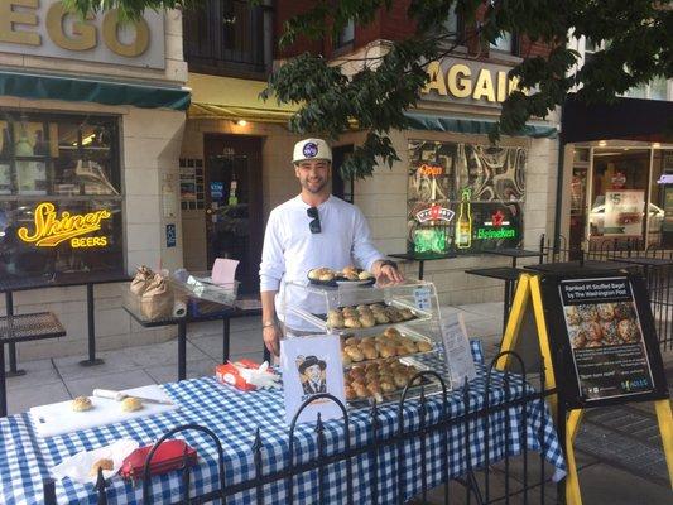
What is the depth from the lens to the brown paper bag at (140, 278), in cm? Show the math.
Edges: (148, 267), (133, 293)
Actual size across the view ~ 21.1 cm
Apparent size = sqrt((148 - 133)**2 + (293 - 267)**2) = 30 px
Focal length ~ 560 px
Depth = focal length * actual size / apparent size = 560 * 21.1 / 30 = 393.9 cm
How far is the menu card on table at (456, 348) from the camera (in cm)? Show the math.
Edges: (451, 308), (463, 385)
Actual size across the view ~ 37.7 cm
Apparent size = sqrt((463 - 451)**2 + (385 - 308)**2) = 78 px
Depth = focal length * actual size / apparent size = 560 * 37.7 / 78 = 270.7 cm
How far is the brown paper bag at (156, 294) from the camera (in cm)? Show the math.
Edges: (156, 273), (156, 320)
Actual size across the view ~ 32.1 cm
Apparent size = 320 - 273 = 47 px
Depth = focal length * actual size / apparent size = 560 * 32.1 / 47 = 382.5 cm
